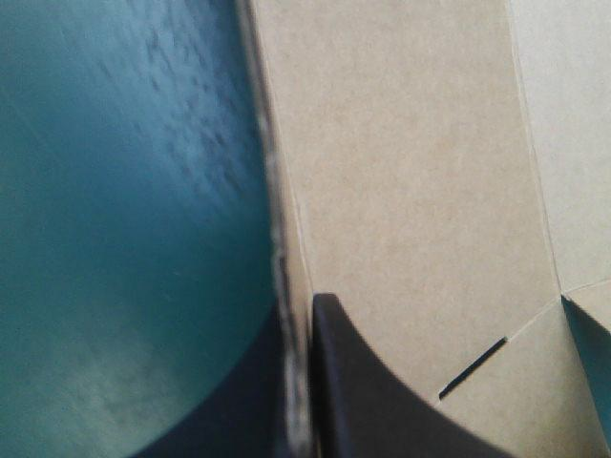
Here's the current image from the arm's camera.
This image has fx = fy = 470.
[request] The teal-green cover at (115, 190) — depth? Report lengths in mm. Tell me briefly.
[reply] It's about 243 mm away.
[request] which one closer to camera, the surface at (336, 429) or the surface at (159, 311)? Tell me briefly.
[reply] Going with the surface at (336, 429).
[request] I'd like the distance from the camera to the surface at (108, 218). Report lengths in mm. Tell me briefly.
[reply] Its depth is about 244 mm.
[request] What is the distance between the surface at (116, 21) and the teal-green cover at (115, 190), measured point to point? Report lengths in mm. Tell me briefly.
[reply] Close to 84 mm.
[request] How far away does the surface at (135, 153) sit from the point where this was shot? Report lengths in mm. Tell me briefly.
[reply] Somewhere near 241 mm.
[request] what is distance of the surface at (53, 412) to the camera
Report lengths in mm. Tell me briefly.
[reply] The camera is 244 mm from the surface at (53, 412).
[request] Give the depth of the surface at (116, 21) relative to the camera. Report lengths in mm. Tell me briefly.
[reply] Its depth is about 236 mm.
